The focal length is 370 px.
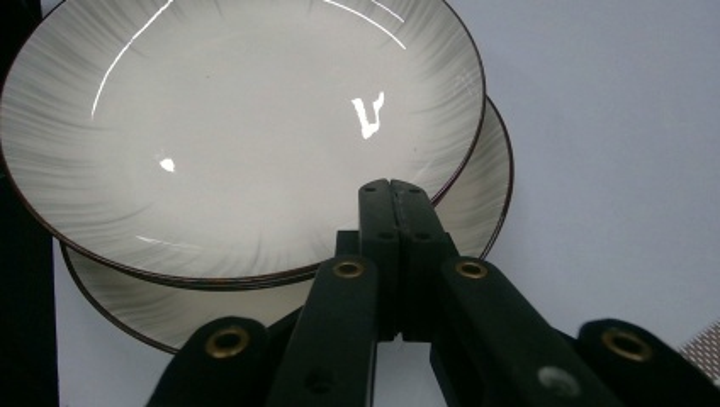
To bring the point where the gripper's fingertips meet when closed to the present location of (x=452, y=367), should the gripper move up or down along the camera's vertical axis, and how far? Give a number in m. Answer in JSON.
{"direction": "down", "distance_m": 0.024}

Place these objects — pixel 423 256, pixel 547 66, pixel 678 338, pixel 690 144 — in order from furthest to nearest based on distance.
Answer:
pixel 547 66 → pixel 690 144 → pixel 678 338 → pixel 423 256

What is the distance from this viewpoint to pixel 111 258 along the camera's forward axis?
0.373 feet

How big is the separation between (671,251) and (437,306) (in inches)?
5.45

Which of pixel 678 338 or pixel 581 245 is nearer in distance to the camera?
pixel 678 338

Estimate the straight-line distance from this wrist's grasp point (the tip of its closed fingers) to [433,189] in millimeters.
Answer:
38

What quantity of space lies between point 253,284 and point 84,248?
5.5 centimetres

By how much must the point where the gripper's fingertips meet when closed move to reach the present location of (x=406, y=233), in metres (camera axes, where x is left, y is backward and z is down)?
(-0.001, 0.032, 0.000)

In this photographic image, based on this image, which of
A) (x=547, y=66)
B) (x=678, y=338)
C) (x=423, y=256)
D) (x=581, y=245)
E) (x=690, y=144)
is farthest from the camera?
(x=547, y=66)

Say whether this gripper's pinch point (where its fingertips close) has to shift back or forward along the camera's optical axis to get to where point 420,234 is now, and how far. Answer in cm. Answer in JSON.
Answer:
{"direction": "back", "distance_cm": 3.2}

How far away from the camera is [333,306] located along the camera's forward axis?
0.063 metres

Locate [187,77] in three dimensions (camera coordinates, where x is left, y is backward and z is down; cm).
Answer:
(9.1, -19.4, -6.7)

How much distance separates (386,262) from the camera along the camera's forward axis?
0.259 ft

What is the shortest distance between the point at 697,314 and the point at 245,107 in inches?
8.37

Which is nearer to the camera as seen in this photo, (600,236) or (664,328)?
(664,328)

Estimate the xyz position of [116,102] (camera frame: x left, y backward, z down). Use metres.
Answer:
(0.120, -0.180, -0.050)

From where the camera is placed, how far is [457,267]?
72 millimetres

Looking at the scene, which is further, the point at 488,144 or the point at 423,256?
the point at 488,144

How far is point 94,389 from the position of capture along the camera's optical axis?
12.7cm

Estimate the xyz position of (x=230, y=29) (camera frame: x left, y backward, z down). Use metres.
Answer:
(0.073, -0.207, -0.098)

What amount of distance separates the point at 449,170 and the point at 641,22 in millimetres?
239

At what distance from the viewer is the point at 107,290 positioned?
0.108m

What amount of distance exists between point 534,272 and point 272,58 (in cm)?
16.9

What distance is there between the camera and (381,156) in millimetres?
173

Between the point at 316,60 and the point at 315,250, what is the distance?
4.54 inches

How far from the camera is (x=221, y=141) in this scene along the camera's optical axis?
0.585 ft

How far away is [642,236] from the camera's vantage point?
0.158 metres
